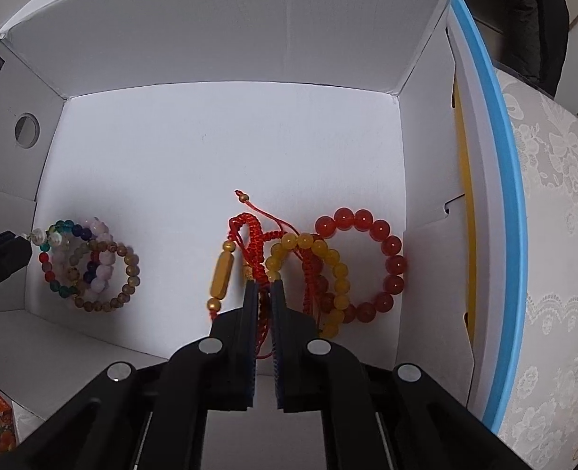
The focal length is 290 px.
Please estimate how far the point at (363, 242) lies from the point at (404, 70). [cm] Return JSON.
Answer: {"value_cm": 13.1}
How far off is the point at (363, 242) from whoever took this picture in cm? Return JSON.
Answer: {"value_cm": 19.5}
Which is the more faraway one, the point at (404, 70) or the point at (508, 293)? Return JSON.
Answer: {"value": "point at (404, 70)"}
What is the distance between the camera and the point at (318, 441) in cm? Return JSON.
Answer: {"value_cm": 10.6}
how far is the point at (508, 293) from the point at (435, 105) in real life
[cm] Return JSON.
Answer: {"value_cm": 11.5}
